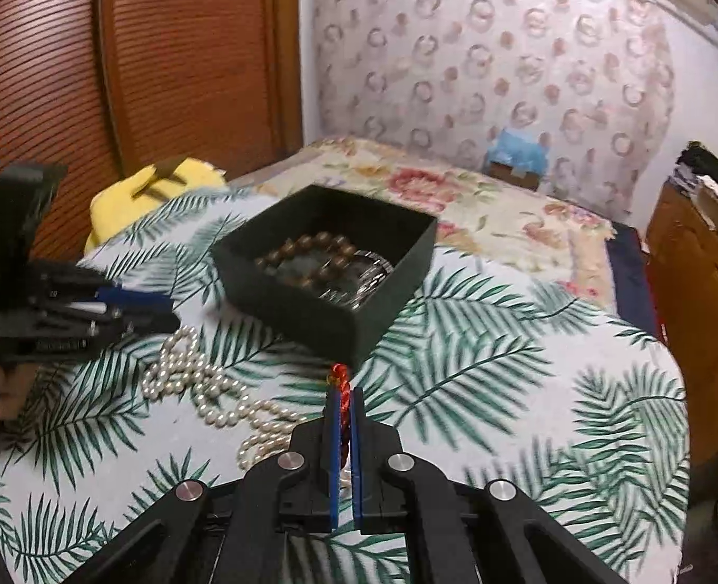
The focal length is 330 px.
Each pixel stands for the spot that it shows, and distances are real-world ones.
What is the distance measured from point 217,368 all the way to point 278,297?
6.4 cm

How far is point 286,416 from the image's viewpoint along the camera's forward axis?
181 millimetres

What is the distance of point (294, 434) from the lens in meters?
0.09

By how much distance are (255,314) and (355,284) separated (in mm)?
78

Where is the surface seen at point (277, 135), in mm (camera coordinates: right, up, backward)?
(-350, 697, -1282)

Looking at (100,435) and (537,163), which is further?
(537,163)

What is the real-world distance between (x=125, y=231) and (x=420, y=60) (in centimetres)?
194.6

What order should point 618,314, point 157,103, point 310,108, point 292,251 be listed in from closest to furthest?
point 292,251, point 618,314, point 157,103, point 310,108

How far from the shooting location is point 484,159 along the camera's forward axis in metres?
1.82

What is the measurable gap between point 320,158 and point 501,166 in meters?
1.04

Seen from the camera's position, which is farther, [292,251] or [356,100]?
[356,100]

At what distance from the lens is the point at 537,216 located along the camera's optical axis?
101.5 centimetres

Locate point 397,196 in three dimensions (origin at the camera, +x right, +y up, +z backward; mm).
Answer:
(129, 319, -1051)

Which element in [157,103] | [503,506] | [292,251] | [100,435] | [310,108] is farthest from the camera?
[310,108]

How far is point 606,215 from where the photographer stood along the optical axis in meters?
1.54

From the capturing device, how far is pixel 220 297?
0.26 metres

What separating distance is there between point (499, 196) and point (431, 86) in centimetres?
107.2

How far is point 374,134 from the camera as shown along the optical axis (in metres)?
2.04

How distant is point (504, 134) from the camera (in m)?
1.67

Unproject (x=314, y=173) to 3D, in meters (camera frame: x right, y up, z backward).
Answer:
(-0.156, 0.430, -1.116)

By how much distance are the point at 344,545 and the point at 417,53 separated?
2.18 meters

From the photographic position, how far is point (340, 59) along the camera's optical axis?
5.810 ft

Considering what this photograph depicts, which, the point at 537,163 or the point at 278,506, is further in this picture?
the point at 537,163
